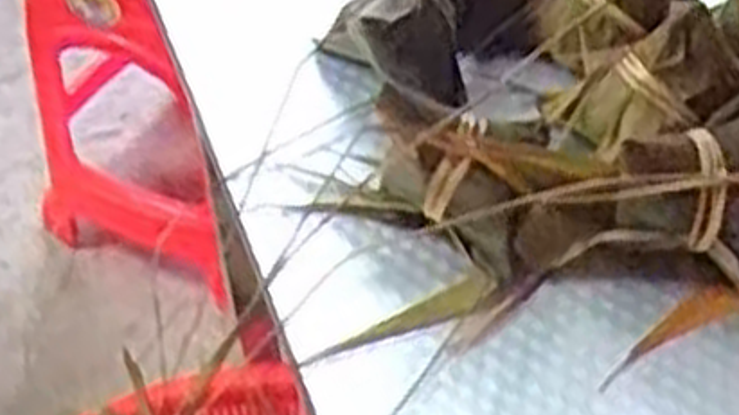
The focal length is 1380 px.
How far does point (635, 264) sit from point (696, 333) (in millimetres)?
43

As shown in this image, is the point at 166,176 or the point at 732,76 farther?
the point at 166,176

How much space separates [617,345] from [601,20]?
0.595 ft

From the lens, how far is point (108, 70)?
4.808ft

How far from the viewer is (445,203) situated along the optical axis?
619mm

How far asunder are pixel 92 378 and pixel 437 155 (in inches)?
30.41

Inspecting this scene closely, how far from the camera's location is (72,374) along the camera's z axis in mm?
1300

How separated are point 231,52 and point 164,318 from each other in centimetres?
37.1

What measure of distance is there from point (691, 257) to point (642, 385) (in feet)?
0.231

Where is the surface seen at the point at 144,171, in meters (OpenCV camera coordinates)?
(-0.260, -0.042, 1.608)

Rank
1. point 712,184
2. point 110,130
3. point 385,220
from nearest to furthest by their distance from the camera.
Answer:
point 712,184
point 385,220
point 110,130

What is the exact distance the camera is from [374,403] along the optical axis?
1.896 feet

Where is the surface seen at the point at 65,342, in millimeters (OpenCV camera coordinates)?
(-281, 124, 1298)

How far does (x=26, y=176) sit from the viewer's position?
1492 millimetres

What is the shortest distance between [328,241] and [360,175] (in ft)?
0.110

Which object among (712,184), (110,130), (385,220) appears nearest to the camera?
(712,184)

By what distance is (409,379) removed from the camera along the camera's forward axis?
0.587 metres

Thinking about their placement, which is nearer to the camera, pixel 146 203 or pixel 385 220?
pixel 385 220

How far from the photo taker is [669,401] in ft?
1.881

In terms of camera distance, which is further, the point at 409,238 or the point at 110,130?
the point at 110,130

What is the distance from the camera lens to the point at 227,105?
104.9cm

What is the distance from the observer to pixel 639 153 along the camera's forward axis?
0.593 metres

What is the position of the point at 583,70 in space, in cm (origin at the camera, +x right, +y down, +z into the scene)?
(10.8, -6.9, 69.1)
